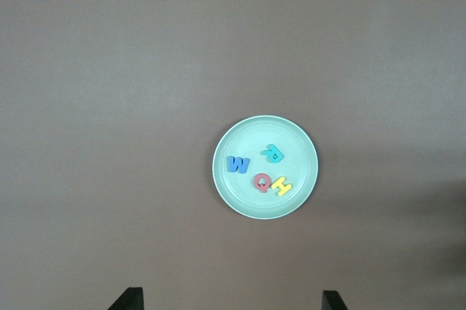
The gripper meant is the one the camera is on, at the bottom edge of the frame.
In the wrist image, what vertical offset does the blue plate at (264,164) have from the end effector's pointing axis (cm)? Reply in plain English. The up/down offset of the blue plate at (264,164) from the tool axis, in the gripper's own frame, is 7.6 centimeters up.
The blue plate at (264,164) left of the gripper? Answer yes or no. No
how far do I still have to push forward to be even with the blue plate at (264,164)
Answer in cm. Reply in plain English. In the pointing direction, the distance still to close between the jaws and the blue plate at (264,164) is 43.3 centimeters.
